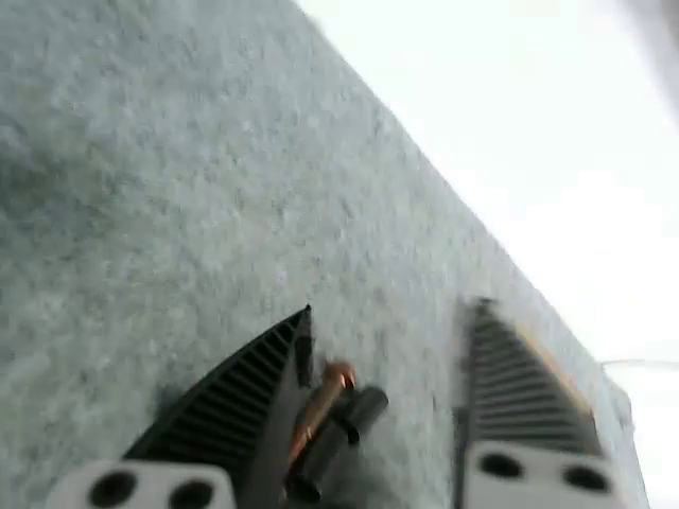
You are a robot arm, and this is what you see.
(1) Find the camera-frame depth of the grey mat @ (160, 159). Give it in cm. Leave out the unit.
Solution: 24.2
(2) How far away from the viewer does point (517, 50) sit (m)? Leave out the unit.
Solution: 0.431
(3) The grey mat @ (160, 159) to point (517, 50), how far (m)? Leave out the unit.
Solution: 0.341
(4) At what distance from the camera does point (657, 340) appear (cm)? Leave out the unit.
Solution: 68.2
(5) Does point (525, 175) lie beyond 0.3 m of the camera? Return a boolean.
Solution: True
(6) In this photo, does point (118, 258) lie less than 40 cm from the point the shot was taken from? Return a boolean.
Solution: True
